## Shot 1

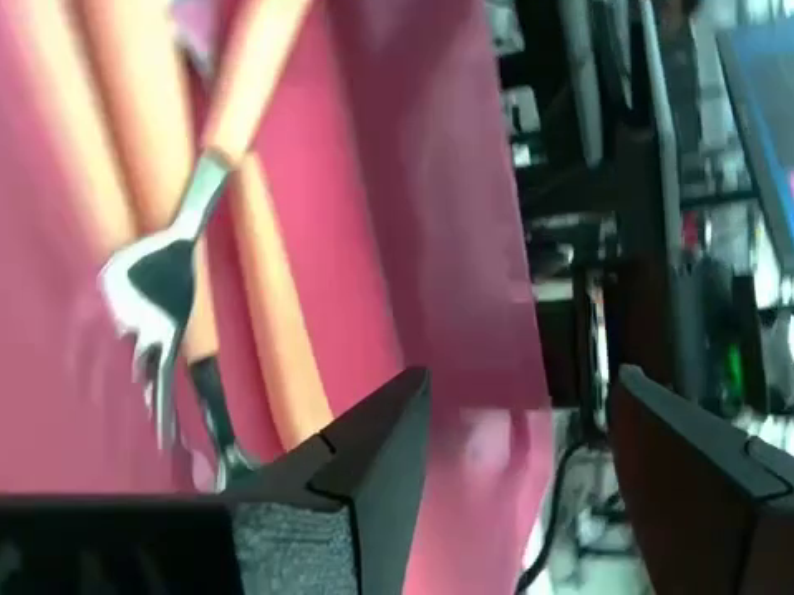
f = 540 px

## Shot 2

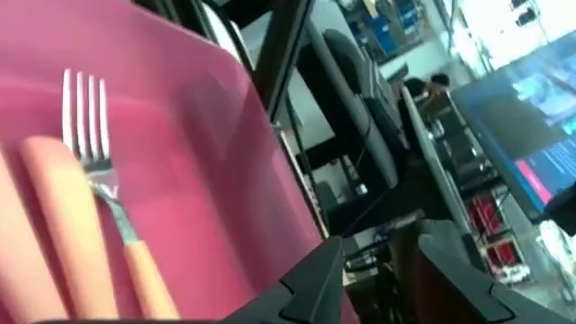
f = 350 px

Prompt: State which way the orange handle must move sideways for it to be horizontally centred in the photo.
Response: right

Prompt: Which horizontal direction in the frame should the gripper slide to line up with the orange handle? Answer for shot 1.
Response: left

